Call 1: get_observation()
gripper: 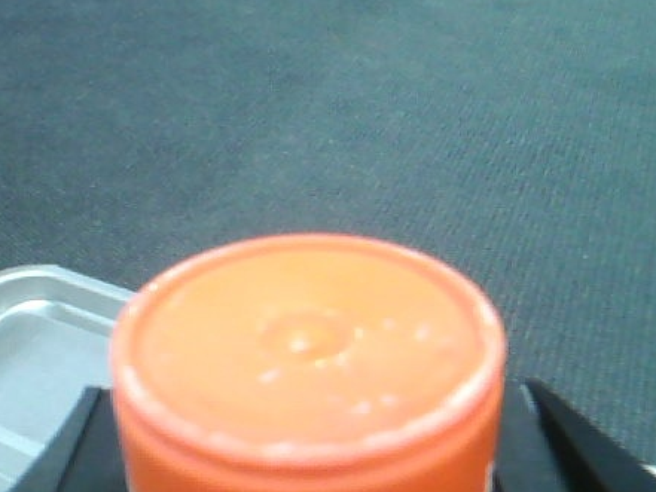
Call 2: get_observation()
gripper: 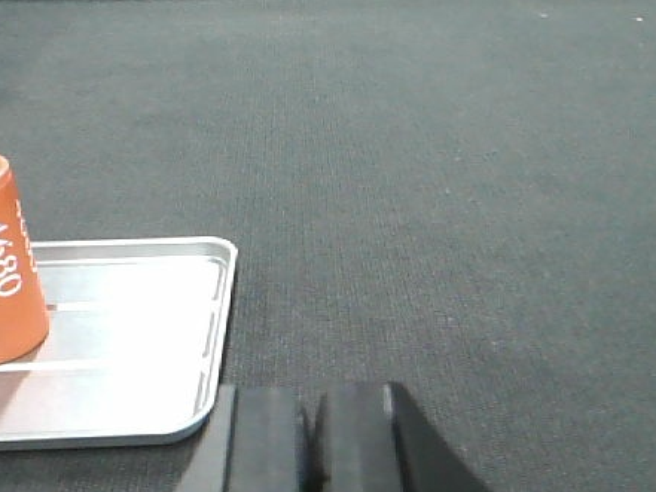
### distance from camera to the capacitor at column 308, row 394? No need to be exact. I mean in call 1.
72 mm.

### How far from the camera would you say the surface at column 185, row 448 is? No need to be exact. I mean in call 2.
That's 273 mm.

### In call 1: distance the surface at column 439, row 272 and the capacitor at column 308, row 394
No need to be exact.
Around 23 mm, point to point.

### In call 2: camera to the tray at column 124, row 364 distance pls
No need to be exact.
310 mm, roughly.

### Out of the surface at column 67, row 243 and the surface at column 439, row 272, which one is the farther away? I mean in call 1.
The surface at column 67, row 243 is deeper.

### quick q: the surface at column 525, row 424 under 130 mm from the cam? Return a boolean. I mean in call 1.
true

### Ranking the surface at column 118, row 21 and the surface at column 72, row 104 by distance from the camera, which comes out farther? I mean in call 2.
Farther: the surface at column 118, row 21

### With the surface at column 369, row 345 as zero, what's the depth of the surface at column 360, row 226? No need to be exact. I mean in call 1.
The surface at column 360, row 226 is 157 mm farther back.

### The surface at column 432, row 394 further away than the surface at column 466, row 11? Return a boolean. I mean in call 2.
false

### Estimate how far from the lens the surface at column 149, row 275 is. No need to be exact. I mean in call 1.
Somewhere near 214 mm.

